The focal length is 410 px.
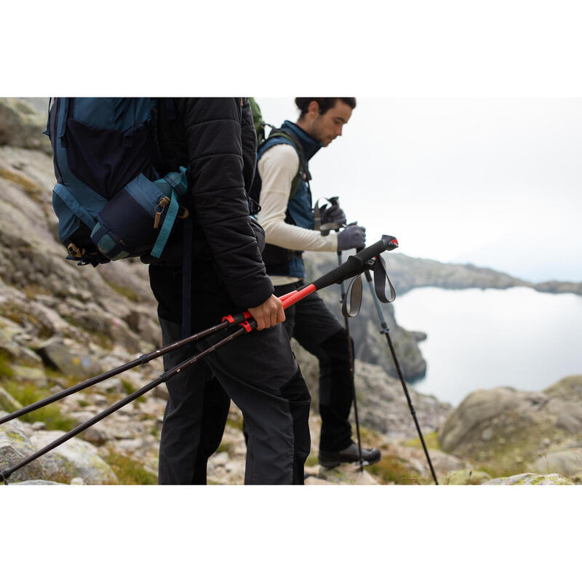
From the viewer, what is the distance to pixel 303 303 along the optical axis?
3.48 m

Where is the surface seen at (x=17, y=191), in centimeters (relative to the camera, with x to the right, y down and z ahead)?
(-948, -345, 1438)

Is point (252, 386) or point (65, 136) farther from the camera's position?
point (252, 386)

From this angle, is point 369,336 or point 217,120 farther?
point 369,336

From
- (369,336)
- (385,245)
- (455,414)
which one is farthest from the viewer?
(369,336)

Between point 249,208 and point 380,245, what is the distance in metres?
0.87

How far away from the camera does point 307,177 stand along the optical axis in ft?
10.6

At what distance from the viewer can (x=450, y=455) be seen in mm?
10695

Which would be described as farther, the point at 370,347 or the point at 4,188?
the point at 370,347

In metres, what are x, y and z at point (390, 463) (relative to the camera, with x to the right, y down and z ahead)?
(1.51, 2.61, 6.29)

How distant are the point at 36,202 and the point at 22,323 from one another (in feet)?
26.5

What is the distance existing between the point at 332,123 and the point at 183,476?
2.77m

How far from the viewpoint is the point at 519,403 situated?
1198 centimetres

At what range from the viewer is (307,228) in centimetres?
338

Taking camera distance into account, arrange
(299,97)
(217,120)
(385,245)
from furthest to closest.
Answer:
(299,97)
(385,245)
(217,120)

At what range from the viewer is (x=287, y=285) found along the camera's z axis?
3.18 meters

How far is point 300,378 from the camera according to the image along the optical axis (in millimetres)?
2234

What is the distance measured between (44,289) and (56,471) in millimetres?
8634

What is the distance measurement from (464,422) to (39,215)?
49.8ft

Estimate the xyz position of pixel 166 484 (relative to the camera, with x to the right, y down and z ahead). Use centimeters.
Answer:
(-74, 115, 246)

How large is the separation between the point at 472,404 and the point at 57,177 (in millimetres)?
13464

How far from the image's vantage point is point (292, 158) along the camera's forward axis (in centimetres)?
293

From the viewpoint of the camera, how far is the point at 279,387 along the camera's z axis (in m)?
2.12
